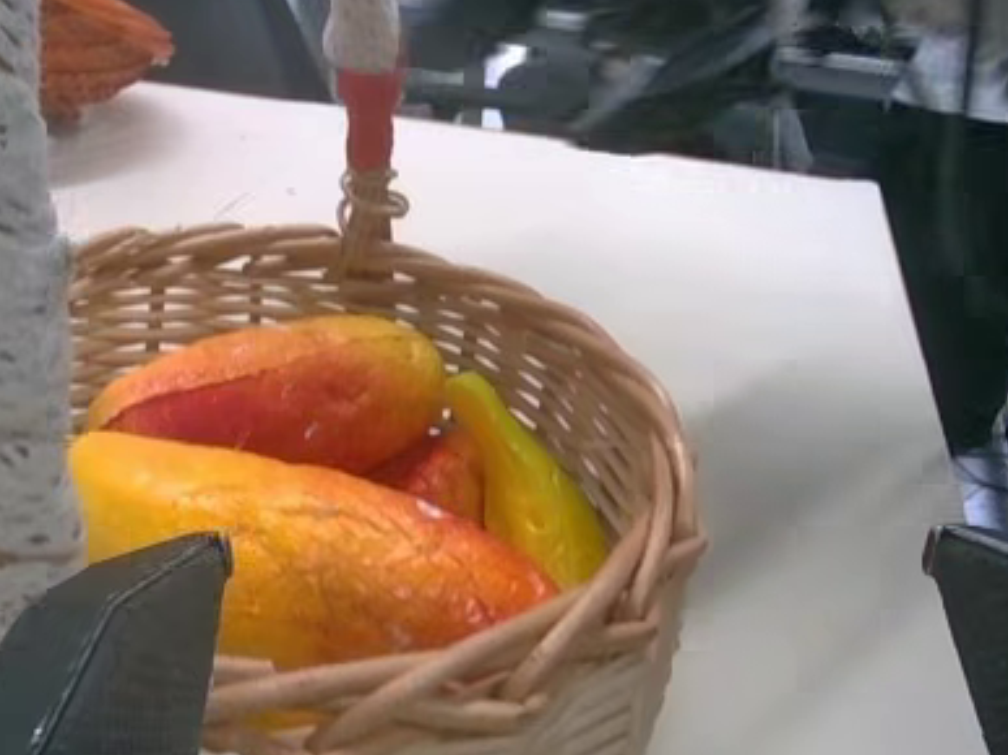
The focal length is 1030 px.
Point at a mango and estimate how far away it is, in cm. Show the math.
Pixel: (334, 391)
Edge pixels: (149, 362), (438, 406)
Apparent span = sqrt((438 - 149)^2 + (406 - 362)^2) = 292 px
Actual span: about 7.5 cm
Distance = focal length * actual span / apparent span = 1030 * 7.5 / 292 = 26.5 cm
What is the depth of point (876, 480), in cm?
40.4
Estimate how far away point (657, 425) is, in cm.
24.0
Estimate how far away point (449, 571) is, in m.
0.197
